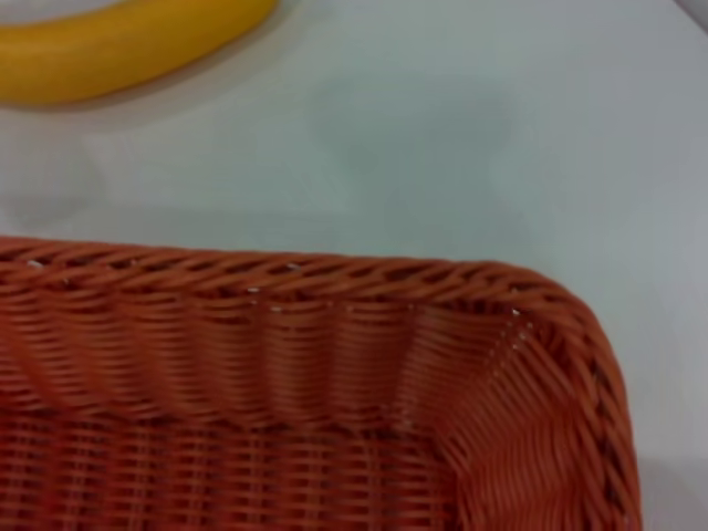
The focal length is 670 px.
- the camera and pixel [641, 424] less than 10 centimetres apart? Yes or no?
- No
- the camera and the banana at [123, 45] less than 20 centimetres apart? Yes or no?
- No
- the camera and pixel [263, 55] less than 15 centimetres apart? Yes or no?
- No
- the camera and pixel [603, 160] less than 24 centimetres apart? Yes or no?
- No
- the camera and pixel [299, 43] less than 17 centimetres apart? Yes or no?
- No
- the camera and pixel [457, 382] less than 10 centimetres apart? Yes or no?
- No
